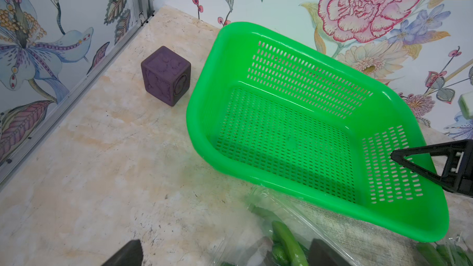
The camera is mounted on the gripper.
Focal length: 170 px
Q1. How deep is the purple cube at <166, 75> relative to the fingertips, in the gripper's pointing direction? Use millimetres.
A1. about 225 millimetres

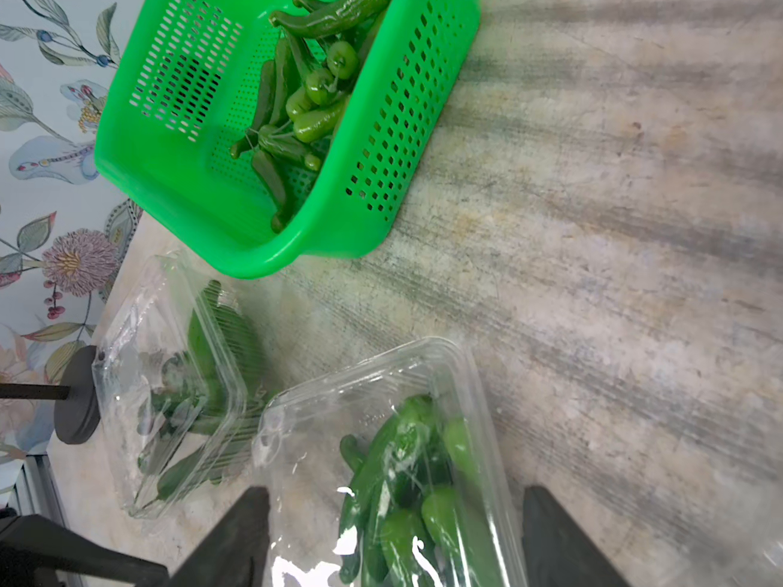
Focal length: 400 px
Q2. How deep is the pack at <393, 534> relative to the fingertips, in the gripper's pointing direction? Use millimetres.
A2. about 51 millimetres

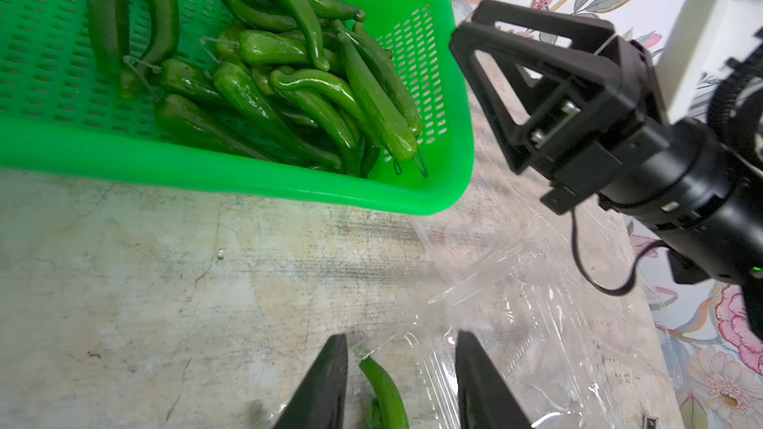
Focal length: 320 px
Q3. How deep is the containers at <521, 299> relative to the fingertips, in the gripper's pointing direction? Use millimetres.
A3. about 222 millimetres

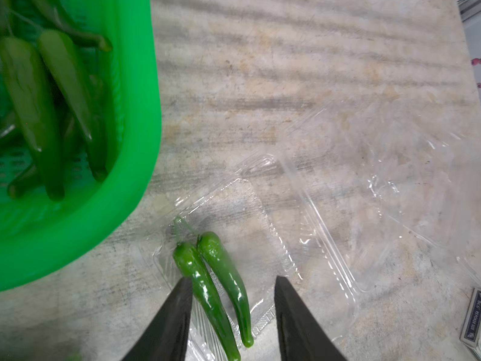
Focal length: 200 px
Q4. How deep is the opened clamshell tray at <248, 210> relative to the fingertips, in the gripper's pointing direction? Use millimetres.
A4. about 117 millimetres

